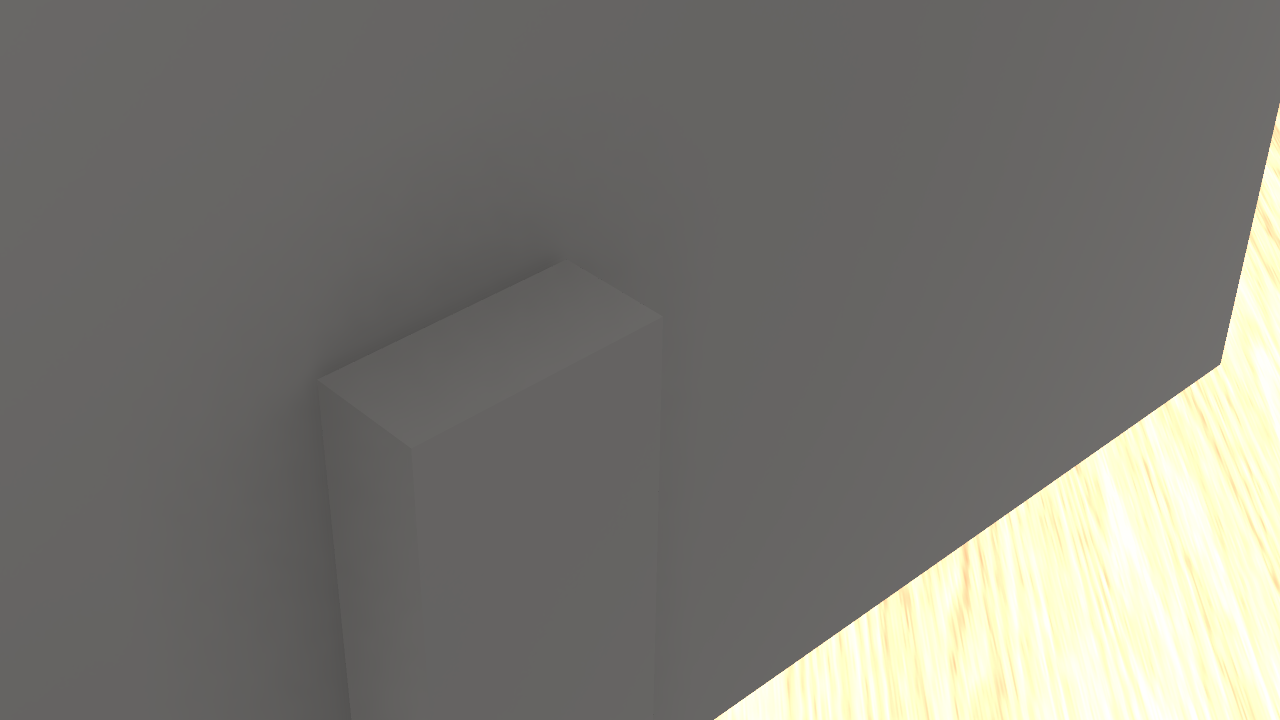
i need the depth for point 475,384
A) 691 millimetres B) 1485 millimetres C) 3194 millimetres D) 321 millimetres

D

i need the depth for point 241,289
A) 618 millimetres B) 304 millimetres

B

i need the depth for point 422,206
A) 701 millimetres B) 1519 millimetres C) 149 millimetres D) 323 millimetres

D

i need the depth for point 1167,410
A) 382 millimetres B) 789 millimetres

B

